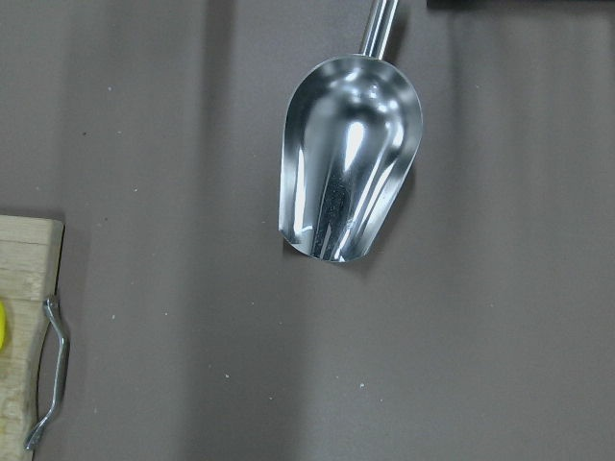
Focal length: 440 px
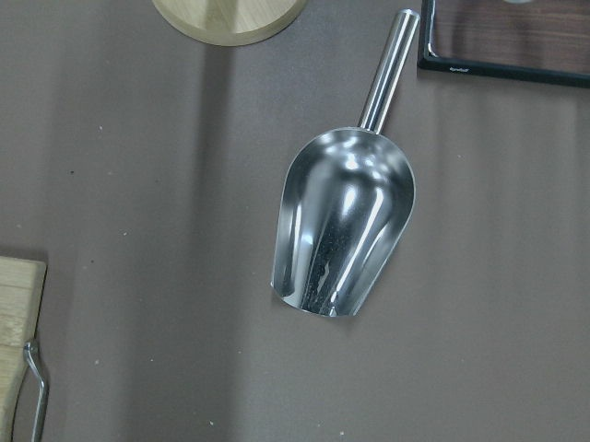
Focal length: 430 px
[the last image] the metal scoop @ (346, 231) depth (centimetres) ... 33
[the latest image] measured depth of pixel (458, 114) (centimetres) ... 37
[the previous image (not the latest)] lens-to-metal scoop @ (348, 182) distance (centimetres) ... 32
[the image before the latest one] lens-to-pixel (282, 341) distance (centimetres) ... 34
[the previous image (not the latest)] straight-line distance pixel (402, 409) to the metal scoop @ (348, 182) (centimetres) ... 17
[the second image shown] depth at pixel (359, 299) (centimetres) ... 32
